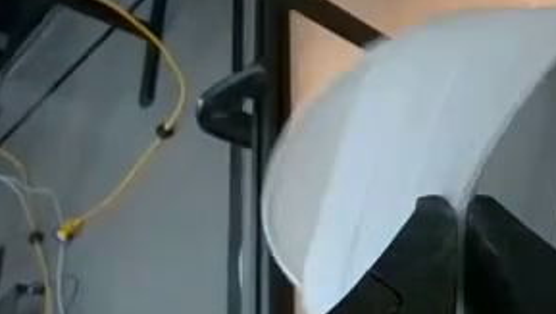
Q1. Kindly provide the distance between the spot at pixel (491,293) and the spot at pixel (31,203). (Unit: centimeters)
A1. 376.6 cm

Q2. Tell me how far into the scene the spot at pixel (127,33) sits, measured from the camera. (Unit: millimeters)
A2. 3265 mm

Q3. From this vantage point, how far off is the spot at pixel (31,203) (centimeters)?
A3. 360.8 cm

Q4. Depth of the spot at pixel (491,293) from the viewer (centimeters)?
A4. 7.5 cm

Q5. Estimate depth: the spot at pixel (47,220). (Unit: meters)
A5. 3.342 m

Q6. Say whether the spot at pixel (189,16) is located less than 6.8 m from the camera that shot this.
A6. Yes

